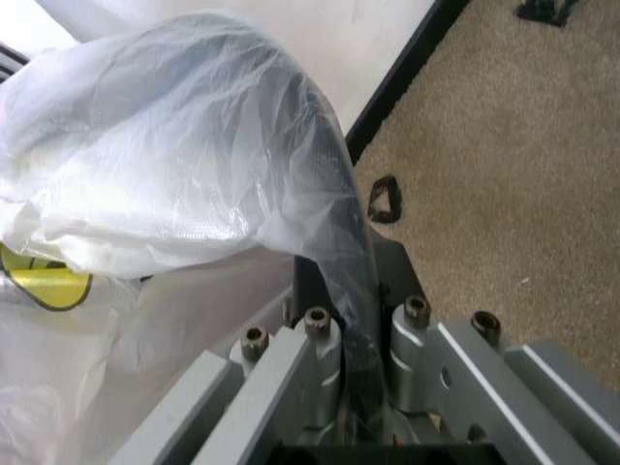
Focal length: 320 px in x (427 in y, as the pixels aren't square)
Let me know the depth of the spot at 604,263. The spot at 604,263 sits about 13.0 inches away.
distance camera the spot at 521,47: The spot at 521,47 sits about 16.9 inches away.
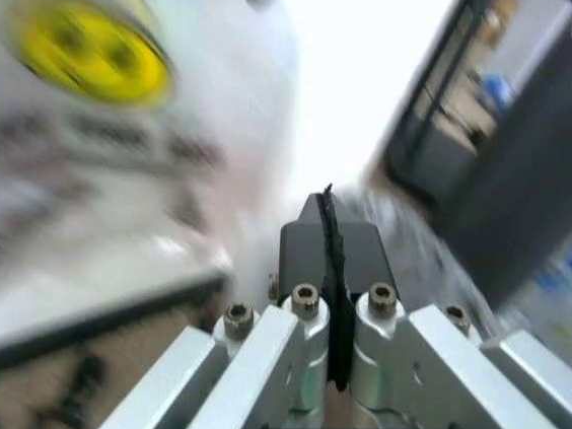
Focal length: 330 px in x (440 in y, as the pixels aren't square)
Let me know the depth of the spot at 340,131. The spot at 340,131 sits about 20.1 inches away.
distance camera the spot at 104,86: The spot at 104,86 sits about 10.9 inches away.
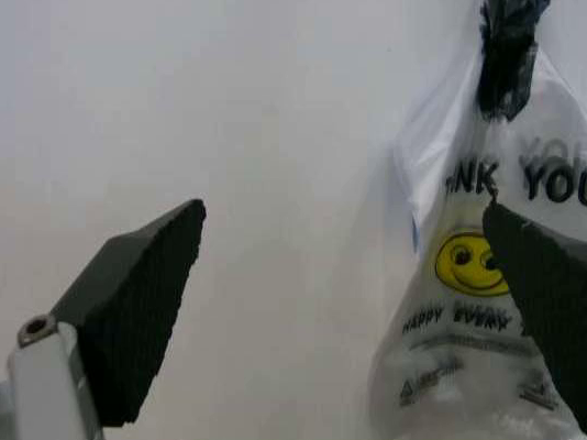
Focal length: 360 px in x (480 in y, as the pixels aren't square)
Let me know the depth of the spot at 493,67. The spot at 493,67 sits about 15.1 inches away.
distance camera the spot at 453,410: The spot at 453,410 sits about 18.8 inches away.
